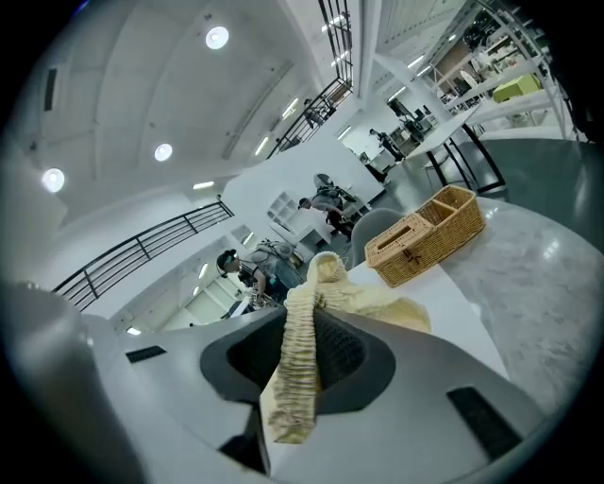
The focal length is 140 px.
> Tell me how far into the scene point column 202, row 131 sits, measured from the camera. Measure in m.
3.93
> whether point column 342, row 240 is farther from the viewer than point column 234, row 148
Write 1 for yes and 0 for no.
0
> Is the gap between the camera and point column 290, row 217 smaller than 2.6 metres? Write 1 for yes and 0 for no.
0
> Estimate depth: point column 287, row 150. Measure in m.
3.42
